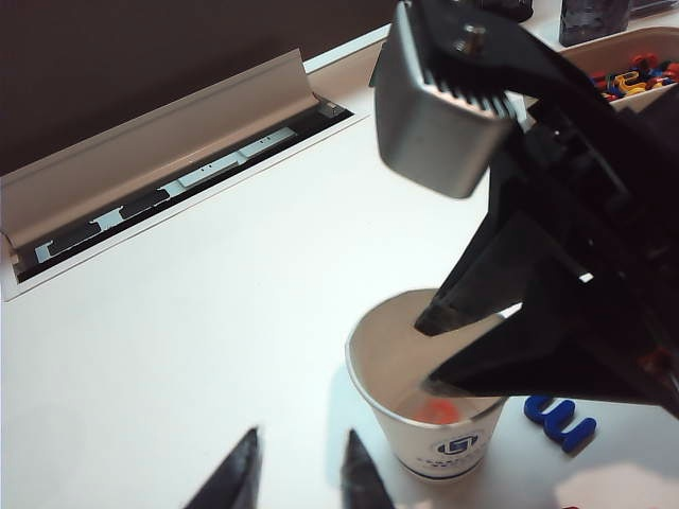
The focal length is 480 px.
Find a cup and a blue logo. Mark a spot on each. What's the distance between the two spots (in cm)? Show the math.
Cup: pixel (389, 355), depth ~ 25.1 cm
Blue logo: pixel (456, 445), depth ~ 20.4 cm
Offset across the image ~ 3.7 cm
Depth offset = 25.1 - 20.4 = 4.7 cm
Total distance = sqrt(offset across the image**2 + depth offset**2) = sqrt(3.7**2 + 4.7**2) = 6.0 cm
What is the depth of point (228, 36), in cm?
54.7
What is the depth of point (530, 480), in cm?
24.5
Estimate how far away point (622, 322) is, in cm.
12.5
